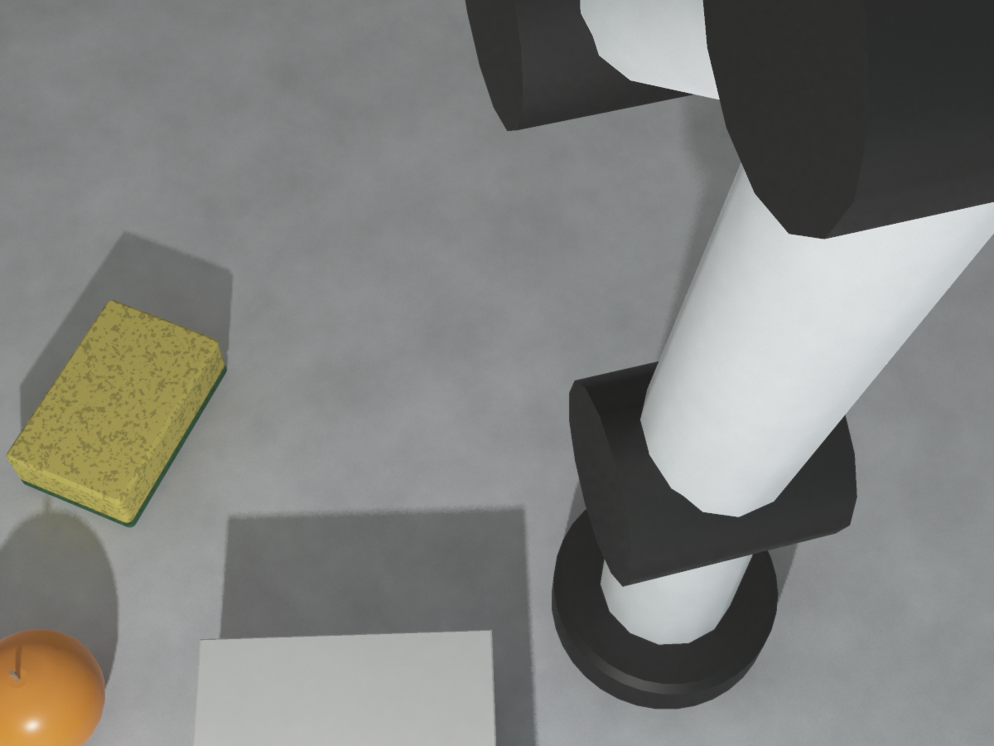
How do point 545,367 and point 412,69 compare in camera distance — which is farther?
point 412,69

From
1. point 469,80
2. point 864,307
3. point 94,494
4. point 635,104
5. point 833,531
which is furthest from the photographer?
point 469,80

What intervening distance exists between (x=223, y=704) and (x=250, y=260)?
0.30 meters

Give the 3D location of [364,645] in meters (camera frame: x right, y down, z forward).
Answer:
(-0.065, 0.134, 0.693)

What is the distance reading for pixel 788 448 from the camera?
19.04 inches

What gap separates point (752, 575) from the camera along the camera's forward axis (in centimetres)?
73.3

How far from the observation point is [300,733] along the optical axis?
67.1cm

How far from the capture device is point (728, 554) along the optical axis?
1.906ft

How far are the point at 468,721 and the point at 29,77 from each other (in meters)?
0.54

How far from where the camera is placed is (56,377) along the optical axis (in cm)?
82.6

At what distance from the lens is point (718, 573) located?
2.073ft

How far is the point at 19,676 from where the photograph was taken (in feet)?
2.21

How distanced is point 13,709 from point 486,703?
22.6 centimetres

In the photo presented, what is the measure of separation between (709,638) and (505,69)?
36.3cm

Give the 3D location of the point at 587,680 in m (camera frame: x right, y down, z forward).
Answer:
(0.048, 0.162, 0.740)

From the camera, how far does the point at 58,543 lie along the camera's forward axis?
2.544ft

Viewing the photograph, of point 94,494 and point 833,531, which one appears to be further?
point 94,494

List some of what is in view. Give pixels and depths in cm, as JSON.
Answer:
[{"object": "sponge", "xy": [118, 413], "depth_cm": 77.7}]
